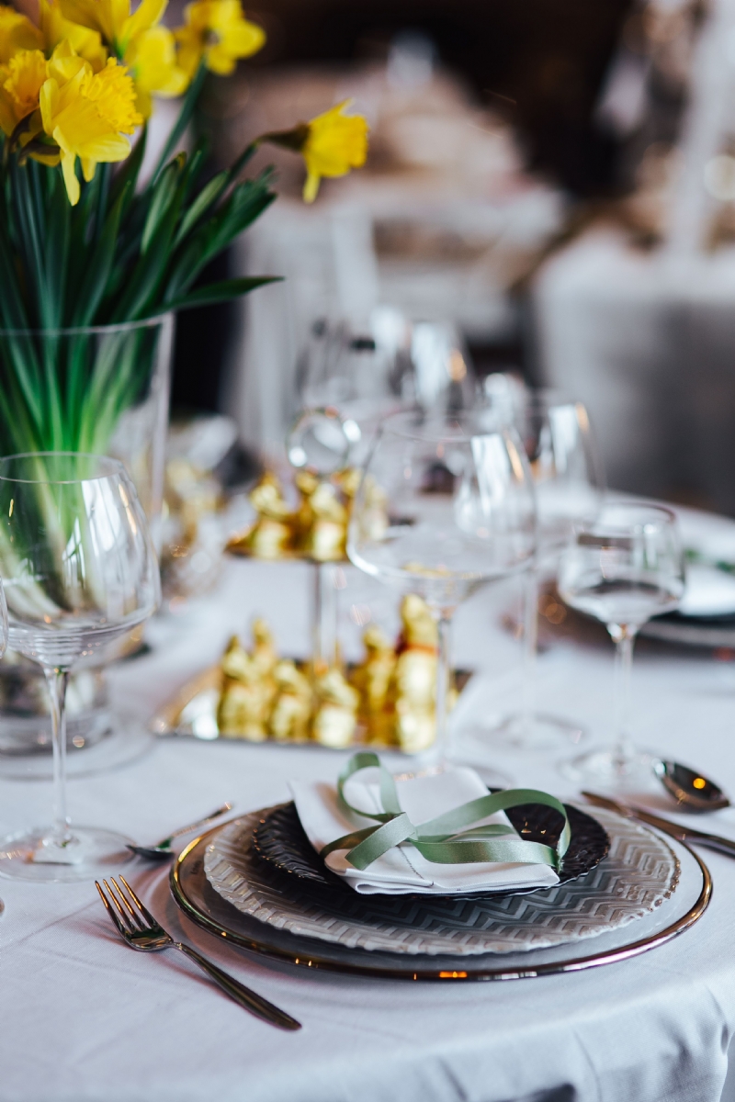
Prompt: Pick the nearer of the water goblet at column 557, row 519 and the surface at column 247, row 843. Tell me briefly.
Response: It looks like the surface at column 247, row 843 is nearer.

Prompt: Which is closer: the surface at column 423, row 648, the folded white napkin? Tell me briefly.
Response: The folded white napkin is closer.

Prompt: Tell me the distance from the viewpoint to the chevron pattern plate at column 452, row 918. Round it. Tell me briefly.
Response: I'd estimate 100 cm.

